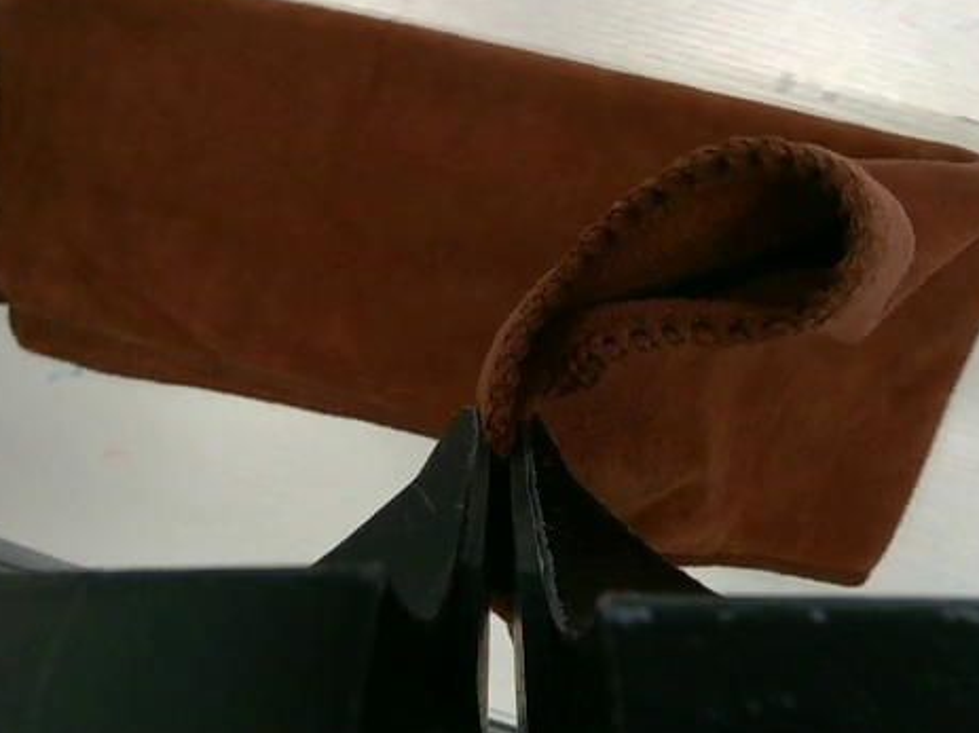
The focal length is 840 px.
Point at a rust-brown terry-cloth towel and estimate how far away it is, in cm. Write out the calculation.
Location: (250, 193)
Edge pixels: (441, 428), (525, 51)
Size in the image = √((525 − 441)² + (428 − 51)²) = 386 px
Actual size ≈ 14.0 cm
Depth = focal length × actual size / size in the image = 840 × 14.0 / 386 = 30.5 cm
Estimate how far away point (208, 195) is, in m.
0.306
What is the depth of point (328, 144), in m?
0.295
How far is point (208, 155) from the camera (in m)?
0.303
